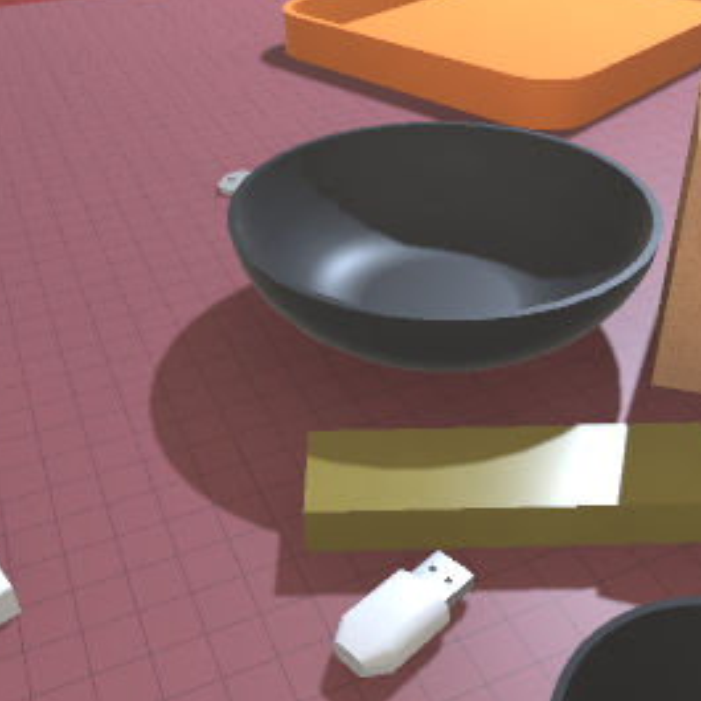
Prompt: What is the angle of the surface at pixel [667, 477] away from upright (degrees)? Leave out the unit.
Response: 90

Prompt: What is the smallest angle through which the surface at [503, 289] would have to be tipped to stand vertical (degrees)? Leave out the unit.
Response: 89

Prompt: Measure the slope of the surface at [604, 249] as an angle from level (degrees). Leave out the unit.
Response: 50

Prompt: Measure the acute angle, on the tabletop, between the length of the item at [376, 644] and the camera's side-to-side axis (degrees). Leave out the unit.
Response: 44

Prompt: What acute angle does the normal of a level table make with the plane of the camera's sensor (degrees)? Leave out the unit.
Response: 36

